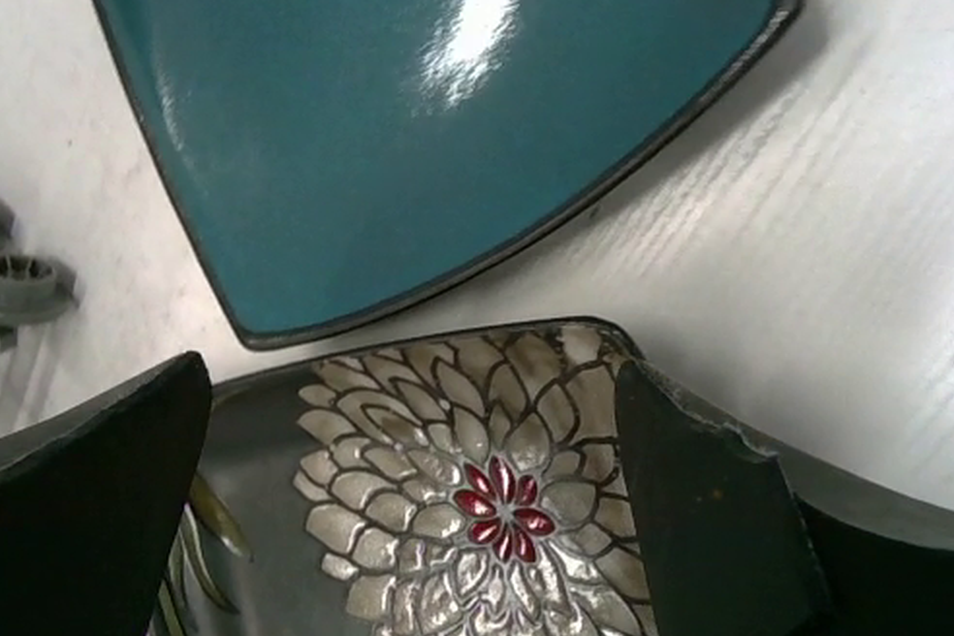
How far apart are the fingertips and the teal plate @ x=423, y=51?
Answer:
Estimated at 0.092 m.
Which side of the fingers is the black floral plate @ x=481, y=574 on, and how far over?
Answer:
Close to 0.017 m to the right.
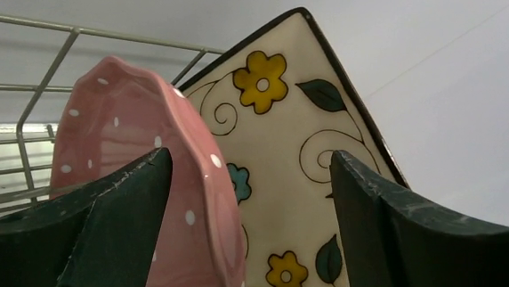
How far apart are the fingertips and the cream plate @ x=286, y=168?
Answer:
Estimated at 0.120 m.
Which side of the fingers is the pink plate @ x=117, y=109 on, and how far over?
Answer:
Close to 0.076 m to the left.
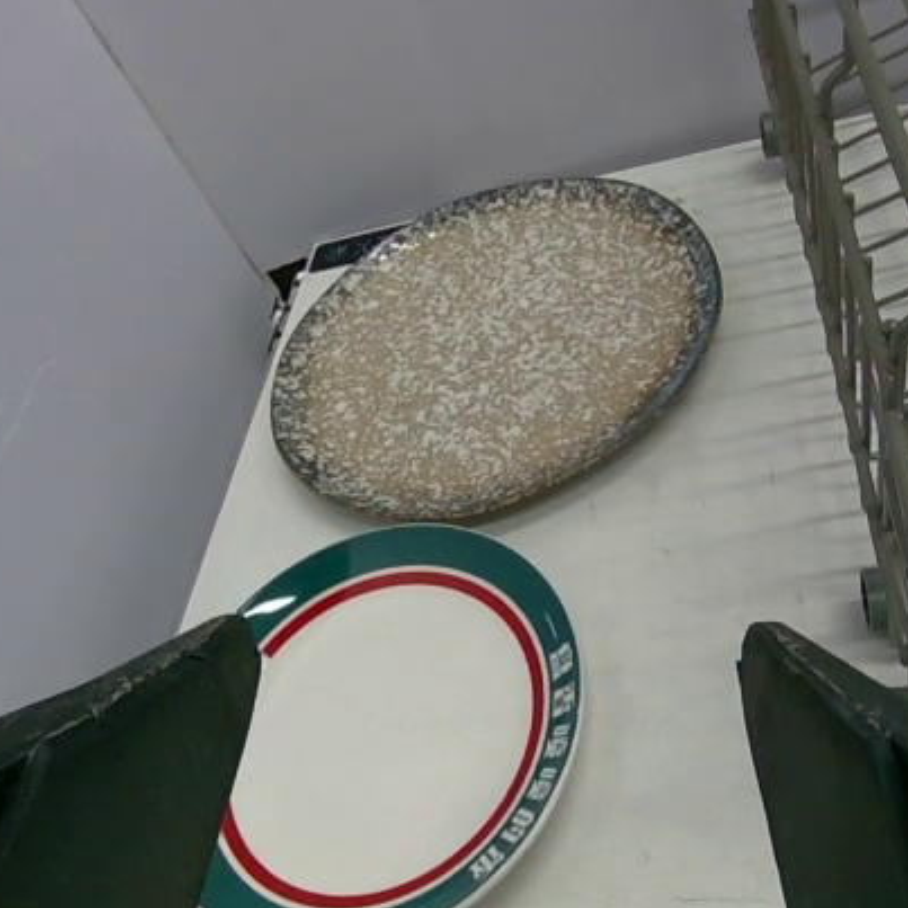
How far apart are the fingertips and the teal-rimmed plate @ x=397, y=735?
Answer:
Estimated at 0.254 m.
